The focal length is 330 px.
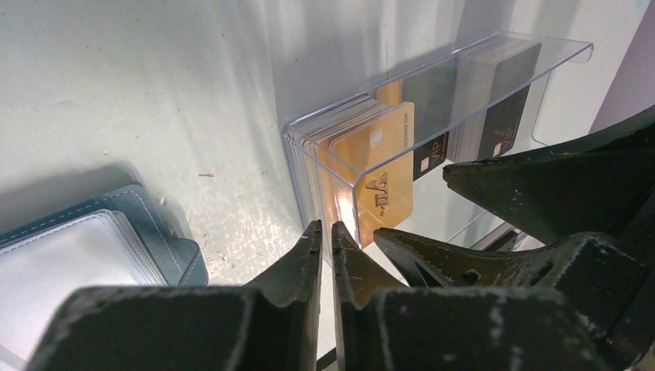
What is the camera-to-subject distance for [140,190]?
0.140 meters

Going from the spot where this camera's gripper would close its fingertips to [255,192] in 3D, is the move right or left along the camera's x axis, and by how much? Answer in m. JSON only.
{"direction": "left", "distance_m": 0.040}

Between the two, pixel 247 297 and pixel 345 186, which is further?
pixel 345 186

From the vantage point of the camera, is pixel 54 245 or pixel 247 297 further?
pixel 54 245

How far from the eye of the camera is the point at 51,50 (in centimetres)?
10.8

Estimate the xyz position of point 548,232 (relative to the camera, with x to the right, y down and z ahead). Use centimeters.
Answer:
(10.7, 2.3, 16.2)

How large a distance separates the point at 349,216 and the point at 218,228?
0.236ft

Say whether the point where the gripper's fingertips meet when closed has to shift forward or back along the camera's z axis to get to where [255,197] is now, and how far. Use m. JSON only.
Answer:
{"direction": "forward", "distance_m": 0.037}

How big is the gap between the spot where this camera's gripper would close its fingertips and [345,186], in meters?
0.022

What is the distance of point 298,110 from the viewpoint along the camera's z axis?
0.176m

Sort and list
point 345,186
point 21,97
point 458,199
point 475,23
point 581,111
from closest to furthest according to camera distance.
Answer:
point 21,97, point 345,186, point 475,23, point 458,199, point 581,111

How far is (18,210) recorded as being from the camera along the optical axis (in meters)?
0.122

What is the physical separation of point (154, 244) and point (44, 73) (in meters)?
0.079

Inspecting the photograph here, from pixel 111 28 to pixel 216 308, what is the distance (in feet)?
0.404

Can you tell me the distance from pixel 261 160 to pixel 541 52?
0.666ft

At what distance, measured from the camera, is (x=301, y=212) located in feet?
0.693

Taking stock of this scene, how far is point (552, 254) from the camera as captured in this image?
80 mm

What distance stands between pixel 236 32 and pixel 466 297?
0.140 meters

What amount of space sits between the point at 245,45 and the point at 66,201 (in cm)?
9.6

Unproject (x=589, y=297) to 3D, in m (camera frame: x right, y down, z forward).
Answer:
(0.051, 0.022, 0.064)

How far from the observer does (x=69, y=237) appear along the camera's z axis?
0.408 feet

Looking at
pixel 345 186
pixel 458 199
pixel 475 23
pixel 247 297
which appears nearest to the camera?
pixel 247 297

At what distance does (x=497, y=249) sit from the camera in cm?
46.7

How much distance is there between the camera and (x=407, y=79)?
0.675 feet

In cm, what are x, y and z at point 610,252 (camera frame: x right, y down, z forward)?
(5.8, 1.4, 6.8)

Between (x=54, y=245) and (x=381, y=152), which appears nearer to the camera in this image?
(x=54, y=245)

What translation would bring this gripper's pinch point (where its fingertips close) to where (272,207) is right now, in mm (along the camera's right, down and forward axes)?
(-32, -6, 47)
